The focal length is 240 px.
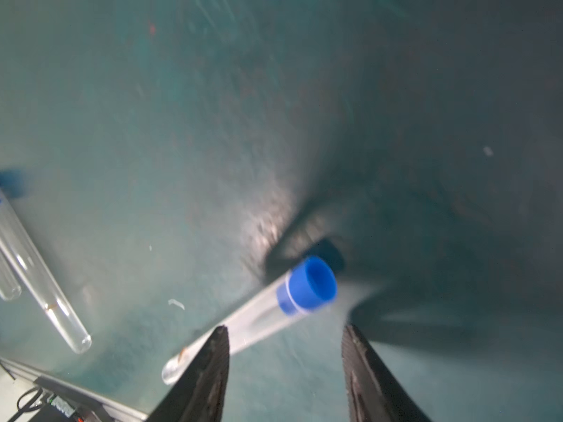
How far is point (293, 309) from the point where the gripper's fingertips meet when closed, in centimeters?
1.4

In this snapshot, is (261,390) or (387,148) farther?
(261,390)

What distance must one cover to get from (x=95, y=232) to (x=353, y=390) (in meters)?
0.161

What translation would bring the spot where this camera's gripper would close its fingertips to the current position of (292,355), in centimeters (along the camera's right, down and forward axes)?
(0.5, 2.0, 2.5)

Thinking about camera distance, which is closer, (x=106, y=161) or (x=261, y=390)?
(x=106, y=161)

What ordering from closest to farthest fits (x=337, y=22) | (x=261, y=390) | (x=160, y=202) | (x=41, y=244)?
(x=337, y=22)
(x=160, y=202)
(x=261, y=390)
(x=41, y=244)

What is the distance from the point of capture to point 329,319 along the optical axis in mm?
102

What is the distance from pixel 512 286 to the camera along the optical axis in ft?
0.227

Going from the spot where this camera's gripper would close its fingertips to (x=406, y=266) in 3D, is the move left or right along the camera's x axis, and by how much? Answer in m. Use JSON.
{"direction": "right", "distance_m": 0.041}

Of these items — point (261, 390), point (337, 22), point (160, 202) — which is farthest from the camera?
point (261, 390)

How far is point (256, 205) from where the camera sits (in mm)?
92

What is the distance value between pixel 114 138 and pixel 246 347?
0.120m

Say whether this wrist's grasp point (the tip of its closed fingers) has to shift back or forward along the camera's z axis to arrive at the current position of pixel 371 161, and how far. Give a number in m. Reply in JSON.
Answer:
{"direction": "back", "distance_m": 0.027}

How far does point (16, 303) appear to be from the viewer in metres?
0.284

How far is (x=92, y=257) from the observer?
0.162m

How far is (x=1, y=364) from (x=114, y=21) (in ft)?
2.462

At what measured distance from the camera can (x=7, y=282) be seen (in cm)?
23.6

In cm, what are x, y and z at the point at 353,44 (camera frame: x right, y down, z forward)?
(1.9, -4.0, 6.0)

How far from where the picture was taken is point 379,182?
0.234 feet

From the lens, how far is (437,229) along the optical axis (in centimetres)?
7.0

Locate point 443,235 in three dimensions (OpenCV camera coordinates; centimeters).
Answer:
(4.8, 0.7, 7.1)

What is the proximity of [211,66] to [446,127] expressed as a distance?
7.1 cm

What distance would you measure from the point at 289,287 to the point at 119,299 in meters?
0.148

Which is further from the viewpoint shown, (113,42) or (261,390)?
(261,390)

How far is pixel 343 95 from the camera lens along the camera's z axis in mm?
65

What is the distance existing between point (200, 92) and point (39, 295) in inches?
9.21

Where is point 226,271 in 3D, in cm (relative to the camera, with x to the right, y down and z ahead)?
(-2.7, 2.7, 11.5)
